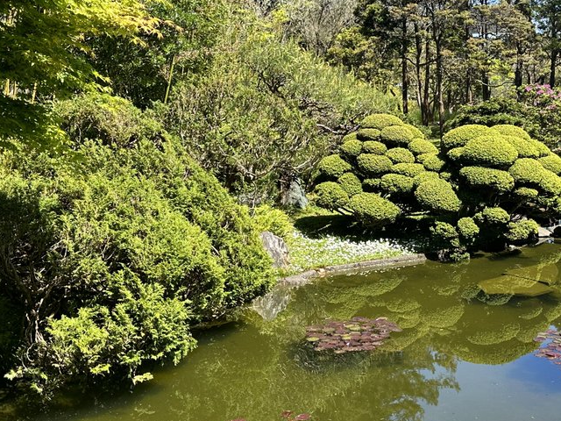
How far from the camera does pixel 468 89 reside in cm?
2191

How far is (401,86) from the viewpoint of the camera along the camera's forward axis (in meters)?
22.3

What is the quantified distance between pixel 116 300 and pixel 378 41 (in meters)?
15.5

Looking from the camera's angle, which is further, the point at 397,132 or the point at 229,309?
the point at 397,132

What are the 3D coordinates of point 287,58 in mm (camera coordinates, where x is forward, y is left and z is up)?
(12963, -145, 3197)

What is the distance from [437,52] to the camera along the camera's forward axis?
18.5 metres

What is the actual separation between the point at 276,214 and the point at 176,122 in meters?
3.30

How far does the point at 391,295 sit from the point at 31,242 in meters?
5.14

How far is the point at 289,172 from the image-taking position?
1286 cm

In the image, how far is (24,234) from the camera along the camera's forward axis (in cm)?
624

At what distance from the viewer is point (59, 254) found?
6275 millimetres

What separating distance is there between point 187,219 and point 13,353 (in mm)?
2091

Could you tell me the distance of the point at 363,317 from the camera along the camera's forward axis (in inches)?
334

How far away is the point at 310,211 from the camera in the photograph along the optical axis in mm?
13218

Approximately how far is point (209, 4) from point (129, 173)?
6.76 m

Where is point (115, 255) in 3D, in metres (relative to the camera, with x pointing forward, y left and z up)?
(6.32, 1.56, -0.42)

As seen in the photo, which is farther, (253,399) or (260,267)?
(260,267)

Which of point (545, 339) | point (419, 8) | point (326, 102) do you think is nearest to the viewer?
point (545, 339)

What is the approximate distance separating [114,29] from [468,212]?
7.09m

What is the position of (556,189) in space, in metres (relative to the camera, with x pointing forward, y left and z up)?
(10.51, -4.88, 0.35)

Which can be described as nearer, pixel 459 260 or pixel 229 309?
pixel 229 309

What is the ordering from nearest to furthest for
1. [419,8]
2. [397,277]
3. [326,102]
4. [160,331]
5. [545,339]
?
1. [160,331]
2. [545,339]
3. [397,277]
4. [326,102]
5. [419,8]

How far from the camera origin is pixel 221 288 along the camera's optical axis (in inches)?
270
